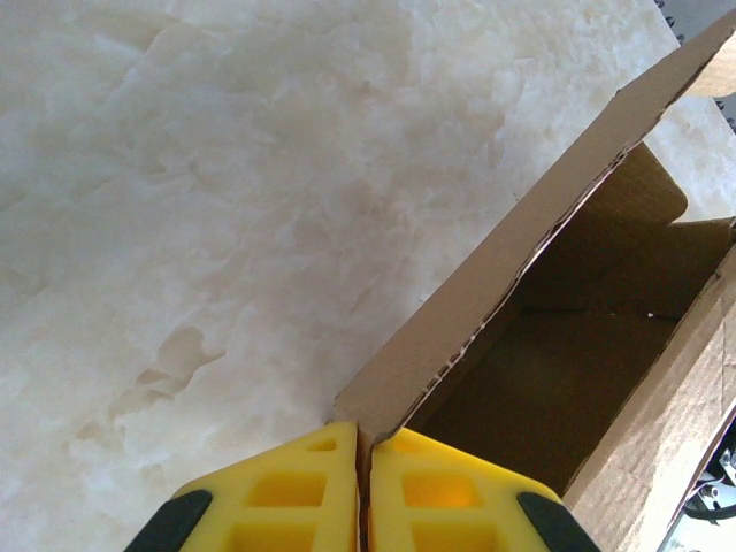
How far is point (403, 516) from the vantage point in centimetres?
5.9

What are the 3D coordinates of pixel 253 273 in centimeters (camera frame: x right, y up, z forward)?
(-6.3, 0.4, 26.7)

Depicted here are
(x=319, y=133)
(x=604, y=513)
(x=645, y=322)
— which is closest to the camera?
(x=604, y=513)

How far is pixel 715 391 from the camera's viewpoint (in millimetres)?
152

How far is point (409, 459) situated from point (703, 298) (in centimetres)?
13.5

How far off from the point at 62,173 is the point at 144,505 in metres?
0.177

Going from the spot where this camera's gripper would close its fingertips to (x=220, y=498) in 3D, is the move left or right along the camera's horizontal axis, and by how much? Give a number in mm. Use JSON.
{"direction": "left", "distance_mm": 20}

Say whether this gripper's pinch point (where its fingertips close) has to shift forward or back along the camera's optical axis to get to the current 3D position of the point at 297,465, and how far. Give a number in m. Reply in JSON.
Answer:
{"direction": "back", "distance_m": 0.022}

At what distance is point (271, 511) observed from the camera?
2.34 inches

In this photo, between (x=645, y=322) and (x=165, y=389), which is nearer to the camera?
(x=645, y=322)

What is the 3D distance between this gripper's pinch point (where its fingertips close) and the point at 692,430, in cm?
12.3

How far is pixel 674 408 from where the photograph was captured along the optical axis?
0.474ft

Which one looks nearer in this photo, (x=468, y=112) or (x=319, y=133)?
(x=319, y=133)

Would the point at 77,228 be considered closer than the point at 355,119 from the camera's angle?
Yes

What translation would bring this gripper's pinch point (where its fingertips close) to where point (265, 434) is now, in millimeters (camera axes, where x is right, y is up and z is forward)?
(-54, -52, 159)

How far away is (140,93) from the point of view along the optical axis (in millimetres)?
260

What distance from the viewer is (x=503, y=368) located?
0.874 ft

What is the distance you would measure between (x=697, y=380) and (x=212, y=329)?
8.69 inches

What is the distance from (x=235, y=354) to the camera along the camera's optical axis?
25.5 centimetres

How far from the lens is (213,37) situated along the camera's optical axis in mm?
283

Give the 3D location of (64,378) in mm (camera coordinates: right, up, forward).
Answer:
(-147, -49, 222)

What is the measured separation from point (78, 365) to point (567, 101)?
1.379 feet

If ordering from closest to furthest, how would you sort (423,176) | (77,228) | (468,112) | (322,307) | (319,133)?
1. (77,228)
2. (322,307)
3. (319,133)
4. (423,176)
5. (468,112)

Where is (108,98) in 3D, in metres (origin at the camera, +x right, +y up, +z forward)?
(-0.142, 0.103, 0.253)

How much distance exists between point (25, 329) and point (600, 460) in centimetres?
25.3

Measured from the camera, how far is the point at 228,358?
0.253 m

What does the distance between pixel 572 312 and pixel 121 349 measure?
247 millimetres
